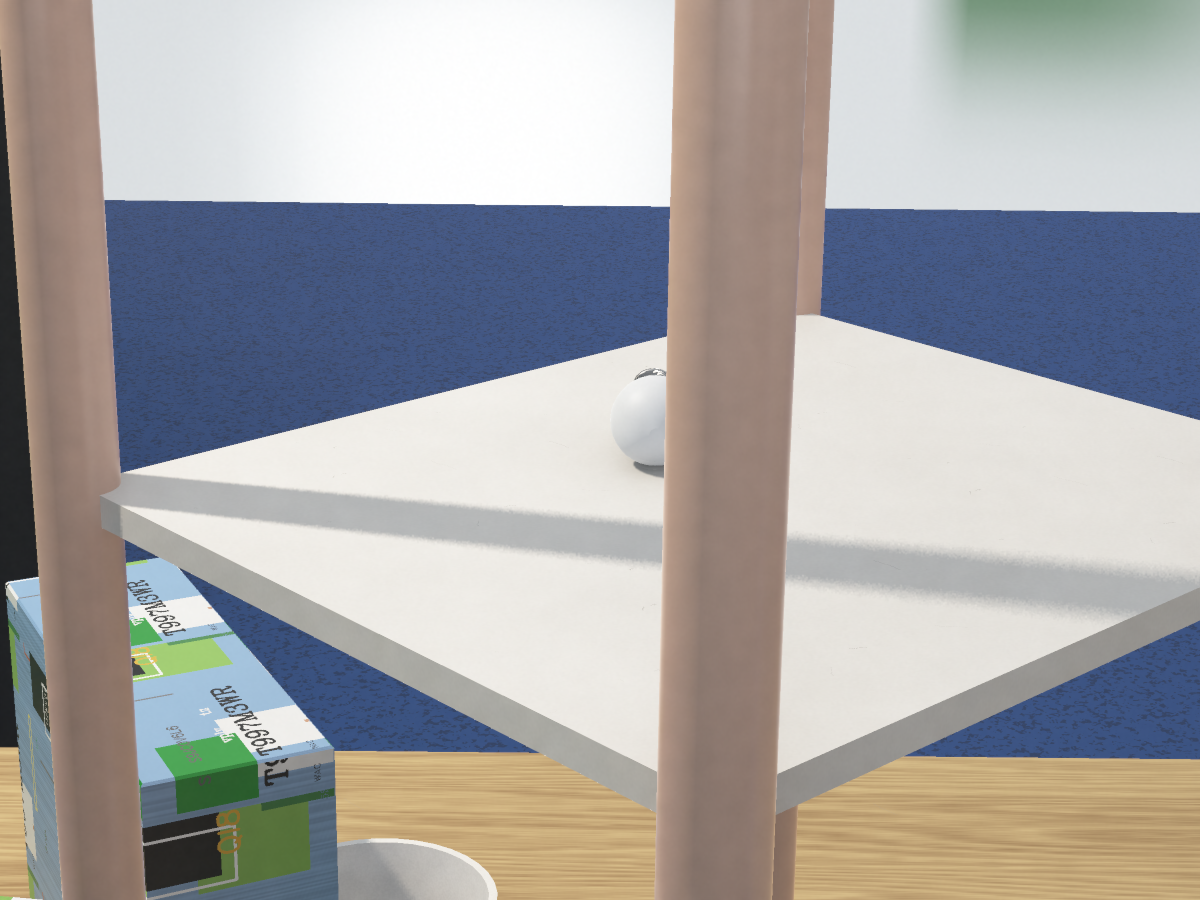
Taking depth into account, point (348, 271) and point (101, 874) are 156.9 inches apart.
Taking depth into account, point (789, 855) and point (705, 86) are 18.0 inches apart.
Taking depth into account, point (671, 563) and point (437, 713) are 88.9 inches apart.
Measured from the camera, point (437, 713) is 102.6 inches away.
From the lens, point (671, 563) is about 14.8 inches away.
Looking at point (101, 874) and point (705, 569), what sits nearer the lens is point (705, 569).
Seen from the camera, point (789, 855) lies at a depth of 29.8 inches.
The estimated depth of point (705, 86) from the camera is 13.6 inches.
